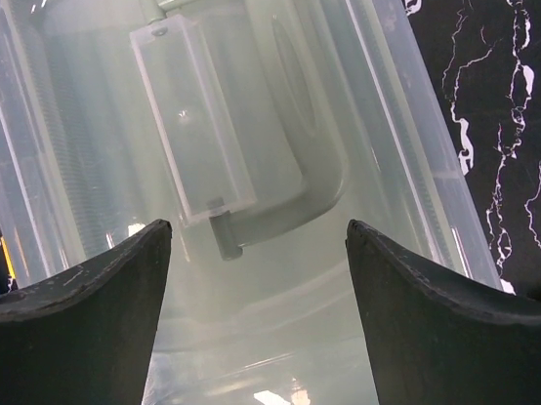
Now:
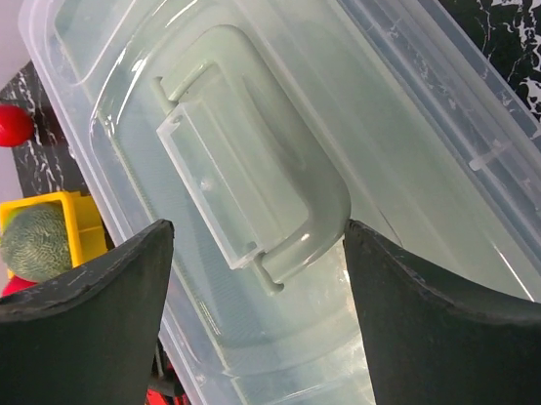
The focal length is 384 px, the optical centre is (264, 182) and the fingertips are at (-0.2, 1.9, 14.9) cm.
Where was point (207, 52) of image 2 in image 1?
out of view
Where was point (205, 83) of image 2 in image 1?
[210, 8]
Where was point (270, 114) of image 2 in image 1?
[293, 69]
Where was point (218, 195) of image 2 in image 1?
[196, 133]
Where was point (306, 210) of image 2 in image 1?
[302, 180]
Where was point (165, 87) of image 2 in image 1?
out of view
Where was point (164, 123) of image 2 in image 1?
[144, 29]
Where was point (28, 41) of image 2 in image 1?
out of view
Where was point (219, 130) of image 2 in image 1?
[212, 64]
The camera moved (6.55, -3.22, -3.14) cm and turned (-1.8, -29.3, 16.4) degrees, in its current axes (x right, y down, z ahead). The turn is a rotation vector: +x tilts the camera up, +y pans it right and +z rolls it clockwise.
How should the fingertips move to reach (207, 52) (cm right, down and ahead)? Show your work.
In image 1: out of view, so can't triangulate
Depth by eye ~ 17.1 cm
Right of the camera = (x - centre x) * depth / focal length = (207 - 264) * 17.1 / 384 = -2.5 cm
Down from the camera = (y - centre y) * depth / focal length = (52 - 182) * 17.1 / 384 = -5.8 cm
From the fingertips = (right, down, depth) - fingertips = (-2.5, -5.8, 17.1) - (-0.2, 1.9, 14.9) = (-2.3, -7.7, 2.2) cm
Is that point where the fingertips would close? no
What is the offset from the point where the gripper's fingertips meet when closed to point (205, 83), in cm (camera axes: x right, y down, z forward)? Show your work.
In image 1: (210, 8)
Lens distortion: small
Corrected for the turn = (210, 8) rotated by (1.8, 29.3, -16.4) degrees = (358, -18)
Shift in x = 358 - 205 = 153 px
Pixels from centre = 358 - 264 = 94 px
Depth = (focal length * move right - pixels from centre * move ahead) / shift = (384 * 6.55 - 94 * (-3.14)) / 153 = (2515.2 - (-295.16)) / 153 = 2810.36 / 153 = 18.4 cm
Right of the camera = (x - centre x) * depth / focal length = (205 - 264) * 18.4 / 384 = -2.8 cm
Down from the camera = (y - centre y) * depth / focal length = (83 - 182) * 18.4 / 384 = -4.7 cm
From the fingertips = (right, down, depth) - fingertips = (-2.8, -4.7, 18.4) - (-0.2, 1.9, 14.9) = (-2.6, -6.6, 3.5) cm
Is that point where the fingertips would close? no
